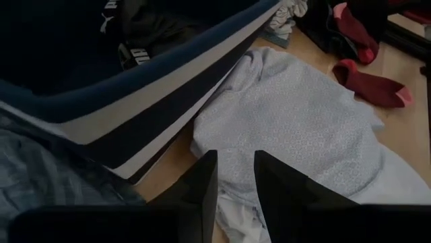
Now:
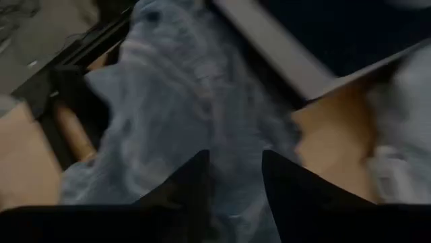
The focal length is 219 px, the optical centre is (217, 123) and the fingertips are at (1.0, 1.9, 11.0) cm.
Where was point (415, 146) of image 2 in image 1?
[226, 181]
